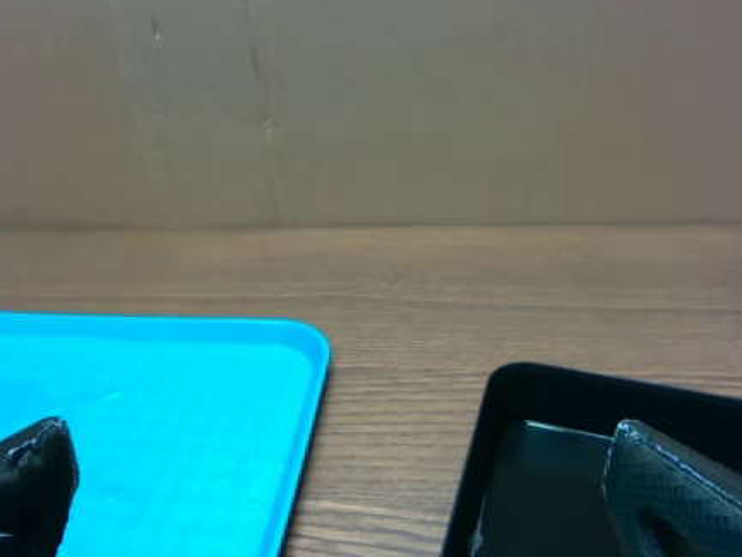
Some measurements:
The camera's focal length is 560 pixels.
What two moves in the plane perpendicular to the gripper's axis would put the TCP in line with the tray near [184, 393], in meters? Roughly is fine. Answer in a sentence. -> Shift 0.11 m left and 0.19 m down.
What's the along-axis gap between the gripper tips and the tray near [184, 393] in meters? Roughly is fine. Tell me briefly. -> Approximately 0.24 m.
